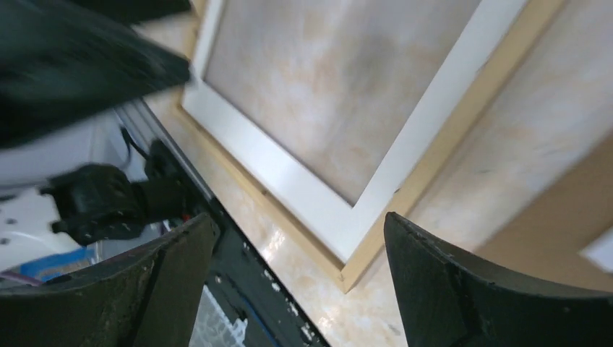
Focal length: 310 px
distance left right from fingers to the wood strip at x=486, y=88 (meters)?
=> 0.122 m right.
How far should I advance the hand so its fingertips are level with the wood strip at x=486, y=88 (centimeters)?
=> 9.4 cm.
